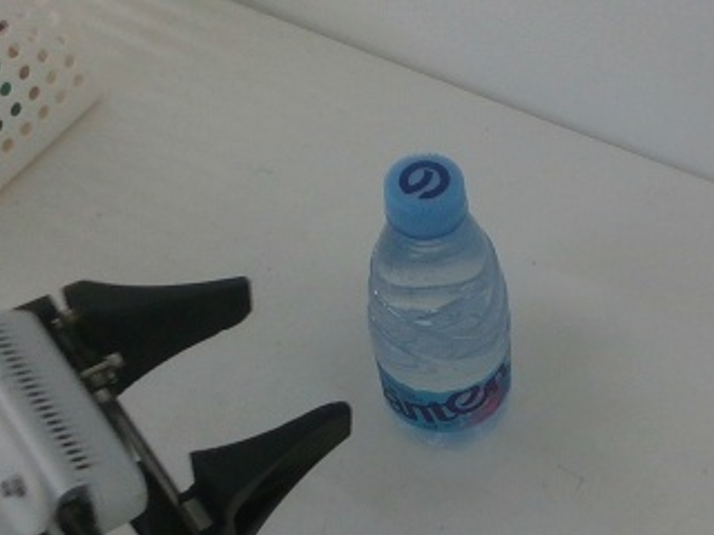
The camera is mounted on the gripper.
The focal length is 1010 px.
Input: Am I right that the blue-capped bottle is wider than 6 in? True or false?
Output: False
